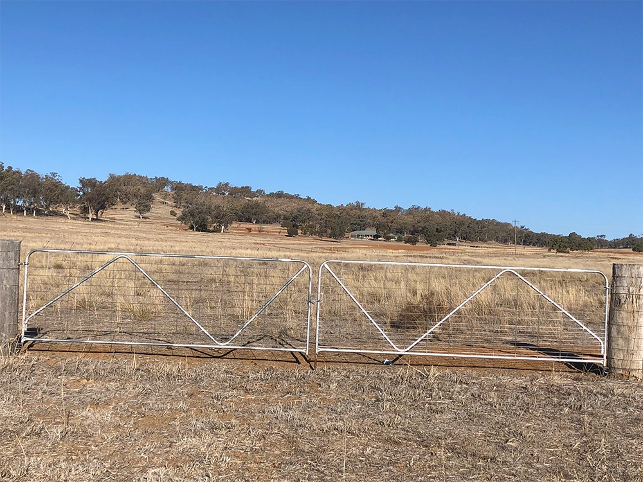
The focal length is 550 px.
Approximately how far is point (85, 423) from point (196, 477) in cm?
170

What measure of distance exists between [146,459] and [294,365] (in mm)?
3538

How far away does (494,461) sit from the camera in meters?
4.82

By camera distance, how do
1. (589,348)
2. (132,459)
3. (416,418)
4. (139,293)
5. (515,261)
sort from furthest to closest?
(515,261)
(139,293)
(589,348)
(416,418)
(132,459)

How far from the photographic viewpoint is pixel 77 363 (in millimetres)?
7469

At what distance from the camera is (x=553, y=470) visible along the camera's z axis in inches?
184

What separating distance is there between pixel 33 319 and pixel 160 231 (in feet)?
192

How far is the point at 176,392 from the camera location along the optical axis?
649cm

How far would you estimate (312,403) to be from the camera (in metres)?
6.25

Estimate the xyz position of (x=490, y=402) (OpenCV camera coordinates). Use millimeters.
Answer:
(1973, 1891, 6480)

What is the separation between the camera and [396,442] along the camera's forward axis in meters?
5.18

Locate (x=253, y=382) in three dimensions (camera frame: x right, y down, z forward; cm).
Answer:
(-87, 179, 701)

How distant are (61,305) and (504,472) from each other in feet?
33.6

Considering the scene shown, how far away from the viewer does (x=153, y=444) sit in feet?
16.2

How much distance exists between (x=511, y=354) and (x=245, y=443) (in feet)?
19.1

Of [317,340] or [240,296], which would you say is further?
[240,296]

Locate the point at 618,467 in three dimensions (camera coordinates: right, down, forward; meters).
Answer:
(2.55, 1.94, 4.75)

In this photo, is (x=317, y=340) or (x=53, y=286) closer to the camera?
(x=317, y=340)

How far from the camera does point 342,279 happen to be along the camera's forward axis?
17.4 m

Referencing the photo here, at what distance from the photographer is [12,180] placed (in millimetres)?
76875

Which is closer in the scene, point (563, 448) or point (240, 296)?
point (563, 448)

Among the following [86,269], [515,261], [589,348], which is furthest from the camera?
[515,261]

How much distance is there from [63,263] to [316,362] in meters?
14.1
